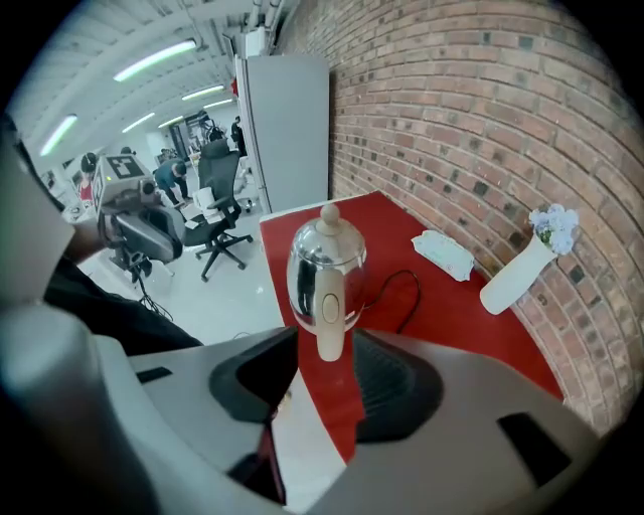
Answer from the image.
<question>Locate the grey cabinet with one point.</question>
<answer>(287, 130)</answer>
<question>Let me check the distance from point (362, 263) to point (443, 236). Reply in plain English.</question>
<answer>I'd say 16 inches.</answer>
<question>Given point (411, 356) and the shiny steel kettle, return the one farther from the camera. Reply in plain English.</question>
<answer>The shiny steel kettle, by depth.</answer>
